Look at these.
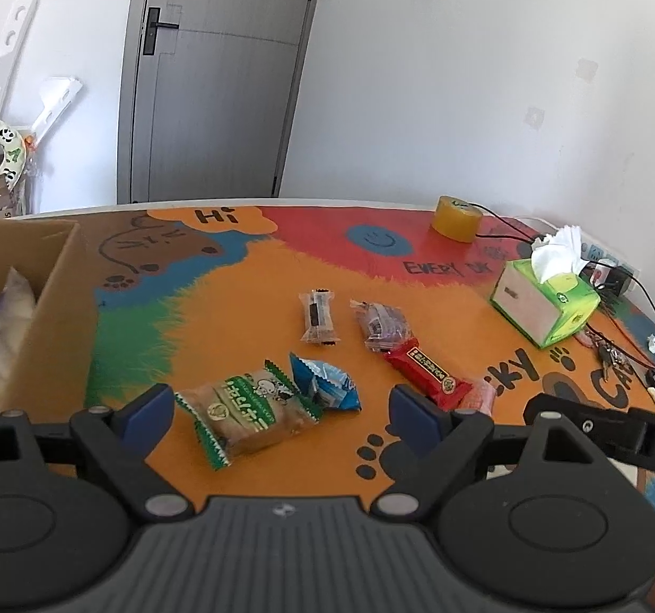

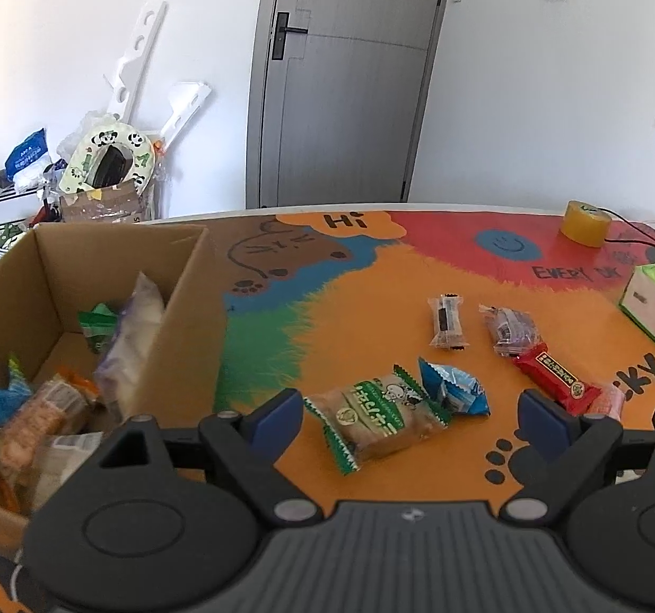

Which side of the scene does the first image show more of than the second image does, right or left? right
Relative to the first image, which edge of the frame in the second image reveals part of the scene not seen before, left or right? left
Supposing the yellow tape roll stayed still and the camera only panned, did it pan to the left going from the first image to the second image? yes
